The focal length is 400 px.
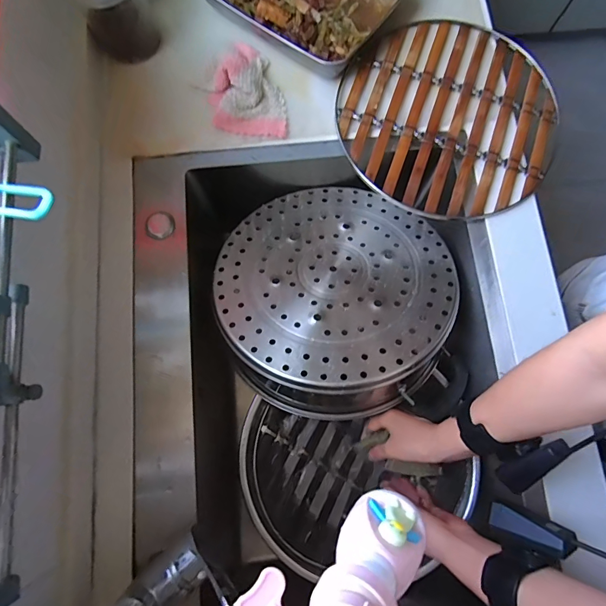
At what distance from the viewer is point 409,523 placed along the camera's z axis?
0.230 meters

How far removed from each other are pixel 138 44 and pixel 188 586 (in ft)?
2.191

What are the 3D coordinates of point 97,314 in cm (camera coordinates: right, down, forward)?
(-25.2, 1.4, 48.6)

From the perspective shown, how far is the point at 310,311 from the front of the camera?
481 mm

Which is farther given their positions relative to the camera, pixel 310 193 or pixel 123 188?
pixel 310 193

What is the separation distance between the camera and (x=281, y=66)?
557 mm

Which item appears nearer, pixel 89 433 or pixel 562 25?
pixel 89 433

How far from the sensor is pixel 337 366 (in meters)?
0.446

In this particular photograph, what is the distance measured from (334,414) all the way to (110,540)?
29.4 cm

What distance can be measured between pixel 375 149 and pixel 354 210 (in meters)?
0.088

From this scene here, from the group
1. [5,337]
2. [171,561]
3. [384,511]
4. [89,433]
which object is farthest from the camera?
[89,433]

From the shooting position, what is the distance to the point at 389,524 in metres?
0.218

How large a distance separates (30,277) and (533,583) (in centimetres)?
57.6

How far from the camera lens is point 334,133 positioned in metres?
0.533

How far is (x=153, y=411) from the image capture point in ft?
2.011

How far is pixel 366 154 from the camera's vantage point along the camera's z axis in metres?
0.543

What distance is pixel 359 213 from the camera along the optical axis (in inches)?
22.72

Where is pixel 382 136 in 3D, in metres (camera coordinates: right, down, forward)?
(0.108, -0.226, 0.538)

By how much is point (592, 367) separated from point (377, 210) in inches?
14.16

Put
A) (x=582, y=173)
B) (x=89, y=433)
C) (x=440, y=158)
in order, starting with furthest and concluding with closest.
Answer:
(x=582, y=173)
(x=440, y=158)
(x=89, y=433)

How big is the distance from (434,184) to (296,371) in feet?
1.002

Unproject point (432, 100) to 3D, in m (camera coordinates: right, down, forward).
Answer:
(0.181, -0.282, 0.552)

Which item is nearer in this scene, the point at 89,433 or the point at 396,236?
the point at 89,433
